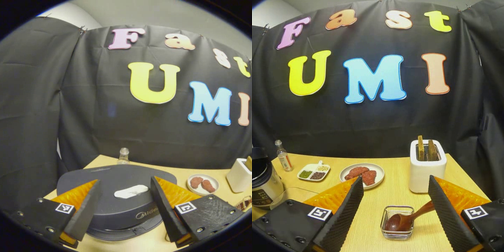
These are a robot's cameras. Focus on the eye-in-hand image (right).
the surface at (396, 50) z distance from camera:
0.745 m.
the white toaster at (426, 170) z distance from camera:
0.388 m.
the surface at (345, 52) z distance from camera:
0.750 m.
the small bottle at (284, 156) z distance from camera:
0.583 m.
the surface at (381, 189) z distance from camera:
0.479 m.
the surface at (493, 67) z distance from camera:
0.553 m.
